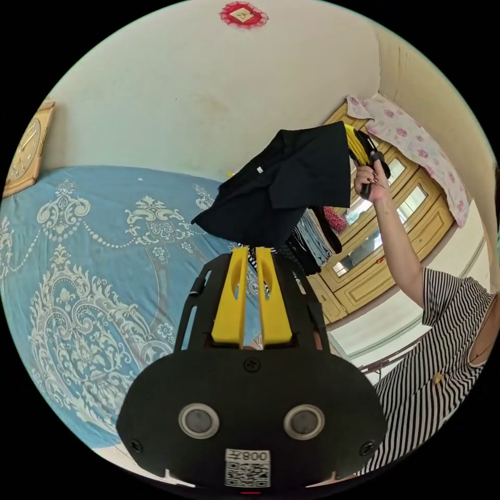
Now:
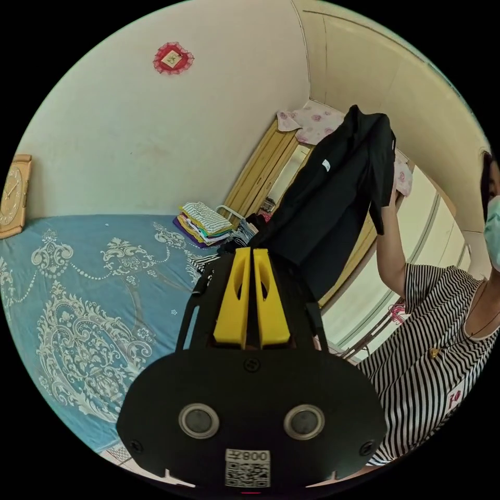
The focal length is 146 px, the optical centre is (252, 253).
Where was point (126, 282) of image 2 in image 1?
[152, 255]
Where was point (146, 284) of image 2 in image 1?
[178, 262]
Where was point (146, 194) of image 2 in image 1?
[192, 151]
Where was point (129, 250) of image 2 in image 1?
[162, 213]
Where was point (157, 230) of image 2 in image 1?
[199, 195]
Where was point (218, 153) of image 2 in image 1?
[281, 123]
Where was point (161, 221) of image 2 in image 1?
[205, 185]
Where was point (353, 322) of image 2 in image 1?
[370, 339]
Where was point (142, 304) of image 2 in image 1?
[171, 291]
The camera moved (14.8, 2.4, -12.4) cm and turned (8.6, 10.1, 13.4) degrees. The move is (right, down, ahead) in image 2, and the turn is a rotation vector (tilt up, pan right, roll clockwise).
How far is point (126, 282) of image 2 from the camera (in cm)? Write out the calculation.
Match in image 1: (152, 255)
Lens distortion: too large to triangulate
Depth by eye: about 43.8 cm
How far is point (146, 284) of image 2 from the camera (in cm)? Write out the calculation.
Match in image 1: (178, 262)
Lens distortion: too large to triangulate
Depth by eye: about 49.4 cm
